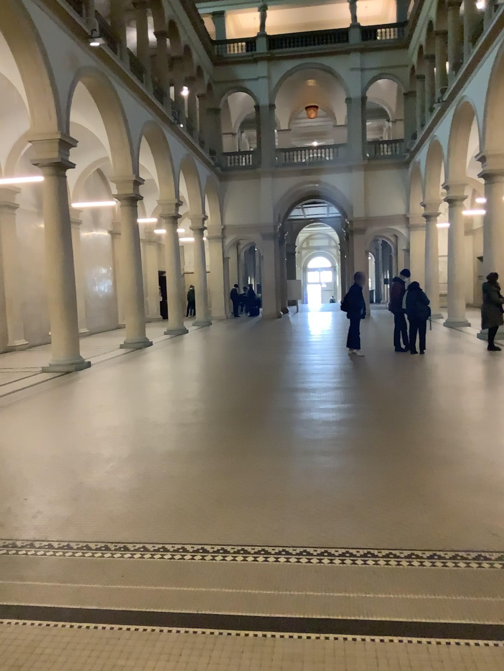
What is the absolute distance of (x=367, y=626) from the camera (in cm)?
253

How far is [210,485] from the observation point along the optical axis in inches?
173

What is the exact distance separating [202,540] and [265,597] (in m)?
0.78

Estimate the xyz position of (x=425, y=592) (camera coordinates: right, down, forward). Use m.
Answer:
(0.87, 1.33, 2.79)

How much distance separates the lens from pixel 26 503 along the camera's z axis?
411cm

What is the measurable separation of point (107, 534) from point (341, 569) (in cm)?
150

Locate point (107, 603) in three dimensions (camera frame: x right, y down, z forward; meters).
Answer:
(-0.73, 1.39, 2.82)

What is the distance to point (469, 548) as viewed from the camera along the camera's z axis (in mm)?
3223

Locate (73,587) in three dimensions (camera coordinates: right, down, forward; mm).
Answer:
(-945, 1382, 2963)

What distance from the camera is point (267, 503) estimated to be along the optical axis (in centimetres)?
399

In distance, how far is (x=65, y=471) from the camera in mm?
4703

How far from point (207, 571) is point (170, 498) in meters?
1.13

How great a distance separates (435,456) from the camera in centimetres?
478

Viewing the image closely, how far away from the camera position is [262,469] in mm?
4684

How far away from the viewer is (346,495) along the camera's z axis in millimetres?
4074
